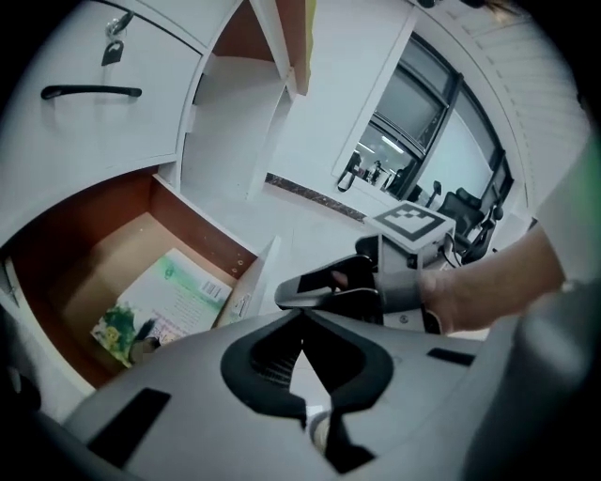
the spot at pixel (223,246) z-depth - 261mm.
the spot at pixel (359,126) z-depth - 972mm.
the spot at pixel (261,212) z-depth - 733mm.
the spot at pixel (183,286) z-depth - 203mm.
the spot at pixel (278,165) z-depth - 1169mm.
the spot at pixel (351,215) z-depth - 1404mm.
